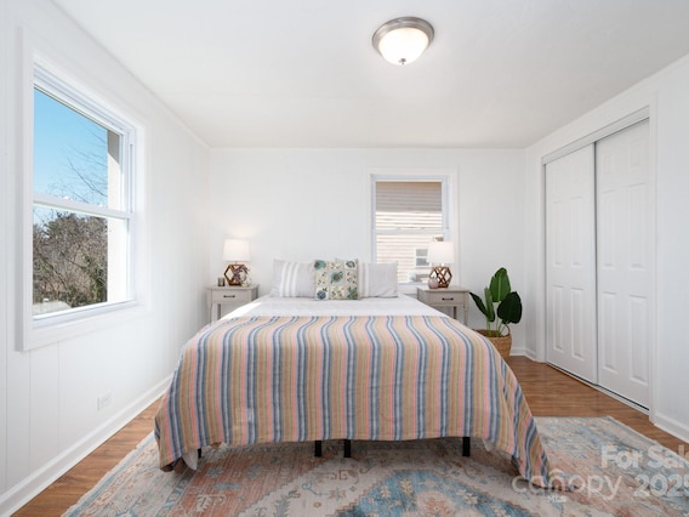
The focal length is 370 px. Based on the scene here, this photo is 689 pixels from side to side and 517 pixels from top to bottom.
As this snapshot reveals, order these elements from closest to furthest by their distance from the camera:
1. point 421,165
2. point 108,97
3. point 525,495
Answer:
point 525,495
point 108,97
point 421,165

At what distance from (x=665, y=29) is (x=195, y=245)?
3851 mm

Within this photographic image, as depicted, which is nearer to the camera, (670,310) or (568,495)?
(568,495)

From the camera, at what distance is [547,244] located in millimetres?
3874

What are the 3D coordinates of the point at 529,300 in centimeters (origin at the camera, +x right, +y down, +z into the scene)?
(204, 46, 409)

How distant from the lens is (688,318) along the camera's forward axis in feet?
7.49

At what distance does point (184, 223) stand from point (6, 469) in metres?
2.28

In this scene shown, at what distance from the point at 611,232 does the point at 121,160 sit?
3854 mm

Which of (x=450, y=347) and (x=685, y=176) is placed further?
(x=685, y=176)

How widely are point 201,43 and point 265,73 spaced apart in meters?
0.46

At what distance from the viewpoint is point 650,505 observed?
1.63 m

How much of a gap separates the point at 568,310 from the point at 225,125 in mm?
3703

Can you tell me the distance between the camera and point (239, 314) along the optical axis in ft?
8.08

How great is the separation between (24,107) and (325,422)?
80.0 inches

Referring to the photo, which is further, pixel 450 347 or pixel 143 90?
pixel 143 90

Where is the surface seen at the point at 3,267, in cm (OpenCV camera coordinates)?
(-145, 4, 154)

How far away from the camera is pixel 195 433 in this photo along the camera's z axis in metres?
1.76

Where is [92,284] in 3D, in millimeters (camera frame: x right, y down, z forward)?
(-1608, 166, 2312)

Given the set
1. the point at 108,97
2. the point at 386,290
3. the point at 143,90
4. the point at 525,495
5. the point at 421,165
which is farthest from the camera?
the point at 421,165

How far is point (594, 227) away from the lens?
10.6 feet

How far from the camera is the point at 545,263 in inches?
154

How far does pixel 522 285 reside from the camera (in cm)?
419

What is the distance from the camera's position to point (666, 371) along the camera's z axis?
2.42 m
